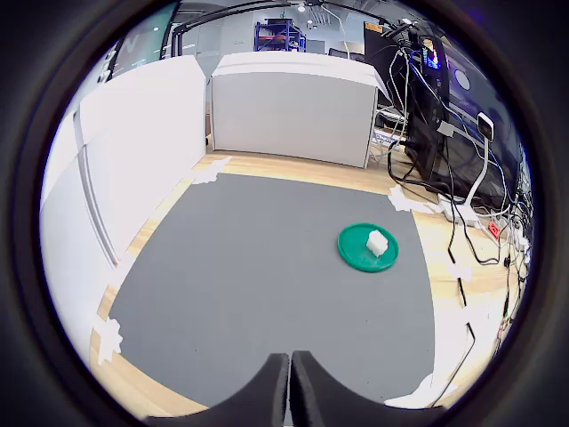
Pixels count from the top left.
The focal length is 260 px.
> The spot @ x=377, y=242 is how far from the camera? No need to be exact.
approximately 0.30m
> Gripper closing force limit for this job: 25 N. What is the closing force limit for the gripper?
The closing force limit is 25 N.
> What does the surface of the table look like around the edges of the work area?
It has a light wood-grain look.
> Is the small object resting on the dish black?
No, it's white.
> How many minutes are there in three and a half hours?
There are 210 minutes in three and a half hours.
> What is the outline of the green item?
Round, like a disc.
